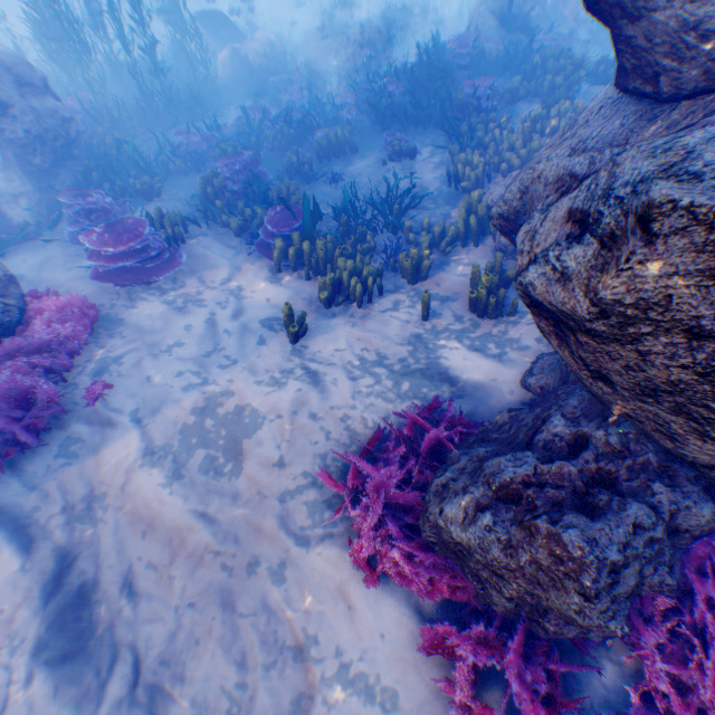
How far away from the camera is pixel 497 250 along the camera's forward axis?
6.66 m

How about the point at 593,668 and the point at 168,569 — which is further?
the point at 168,569

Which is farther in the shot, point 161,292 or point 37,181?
point 37,181

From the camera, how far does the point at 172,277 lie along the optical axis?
693 centimetres

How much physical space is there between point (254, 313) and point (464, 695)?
552 centimetres

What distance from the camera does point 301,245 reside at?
682 centimetres

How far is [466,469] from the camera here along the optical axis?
134 inches

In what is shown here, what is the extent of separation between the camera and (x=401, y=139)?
9.49m

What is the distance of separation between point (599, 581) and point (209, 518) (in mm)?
3749

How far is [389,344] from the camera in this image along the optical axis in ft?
18.7

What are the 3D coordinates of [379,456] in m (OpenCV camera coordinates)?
(0.25, 1.15, 4.15)

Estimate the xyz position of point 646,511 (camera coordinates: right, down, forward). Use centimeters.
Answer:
(208, 110, 257)

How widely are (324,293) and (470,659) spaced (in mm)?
4999

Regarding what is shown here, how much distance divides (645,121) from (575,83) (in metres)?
7.73

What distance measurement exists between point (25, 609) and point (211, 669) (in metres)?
2.12

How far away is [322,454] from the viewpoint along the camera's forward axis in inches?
177

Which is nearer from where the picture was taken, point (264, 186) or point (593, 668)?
point (593, 668)

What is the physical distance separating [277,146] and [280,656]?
1221 cm

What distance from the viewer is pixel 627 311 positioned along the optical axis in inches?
92.8

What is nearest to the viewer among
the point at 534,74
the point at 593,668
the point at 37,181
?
the point at 593,668

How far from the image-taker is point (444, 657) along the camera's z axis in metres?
3.25

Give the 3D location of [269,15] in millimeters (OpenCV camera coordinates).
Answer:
(-8149, -31817, 33219)

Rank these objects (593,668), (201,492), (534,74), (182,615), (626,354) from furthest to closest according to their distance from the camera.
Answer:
(534,74)
(201,492)
(182,615)
(593,668)
(626,354)
